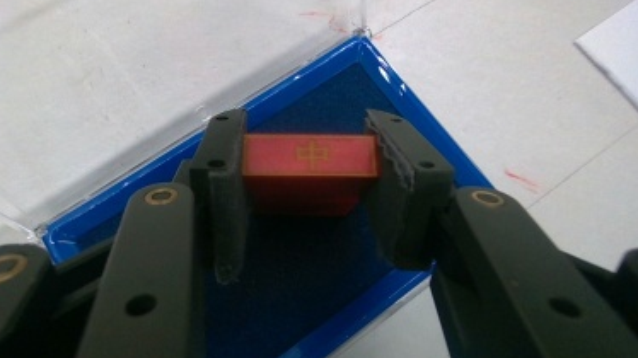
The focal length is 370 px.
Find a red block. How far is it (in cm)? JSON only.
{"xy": [311, 173], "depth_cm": 8.6}
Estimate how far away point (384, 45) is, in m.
0.157
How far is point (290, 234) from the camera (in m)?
0.122
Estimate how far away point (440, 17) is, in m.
0.161
